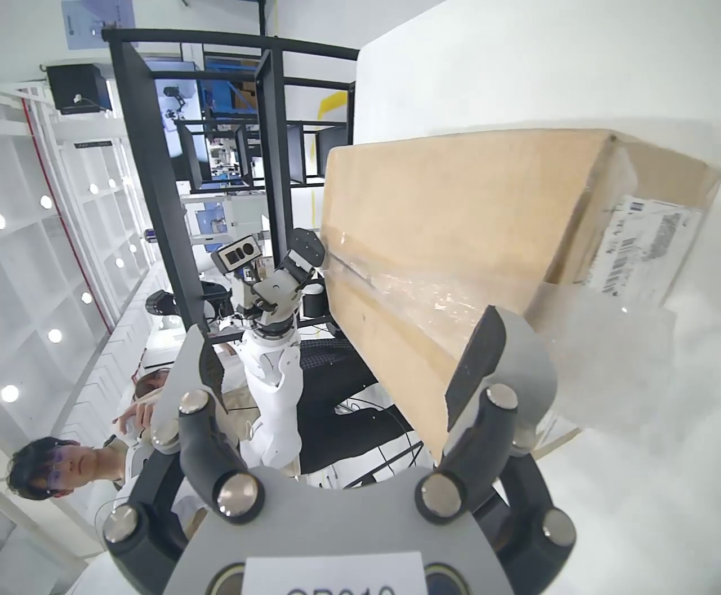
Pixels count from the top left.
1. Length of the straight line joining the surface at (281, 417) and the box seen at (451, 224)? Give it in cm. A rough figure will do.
roughly 53cm
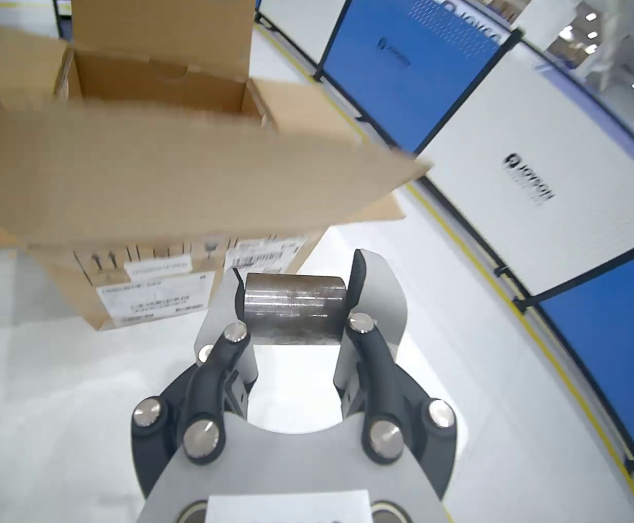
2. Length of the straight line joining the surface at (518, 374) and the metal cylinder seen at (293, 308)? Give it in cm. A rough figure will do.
roughly 192cm
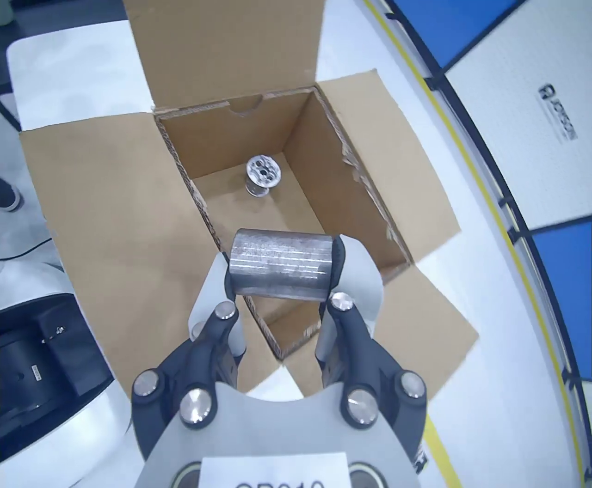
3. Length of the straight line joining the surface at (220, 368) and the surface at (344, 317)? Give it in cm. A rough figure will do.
roughly 5cm
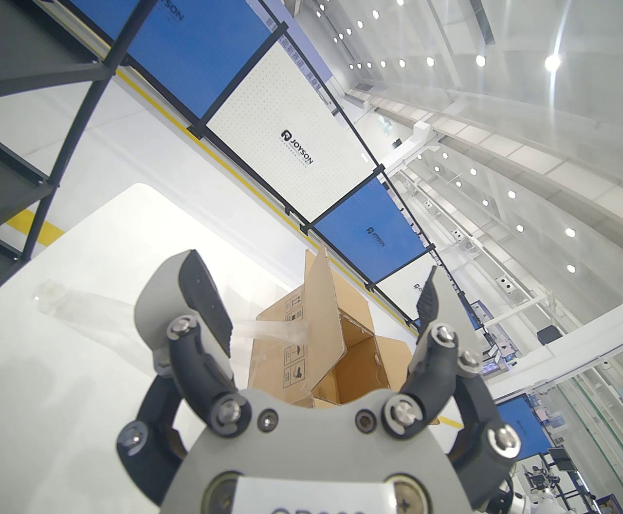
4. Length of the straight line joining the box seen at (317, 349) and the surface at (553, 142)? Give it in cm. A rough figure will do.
roughly 699cm
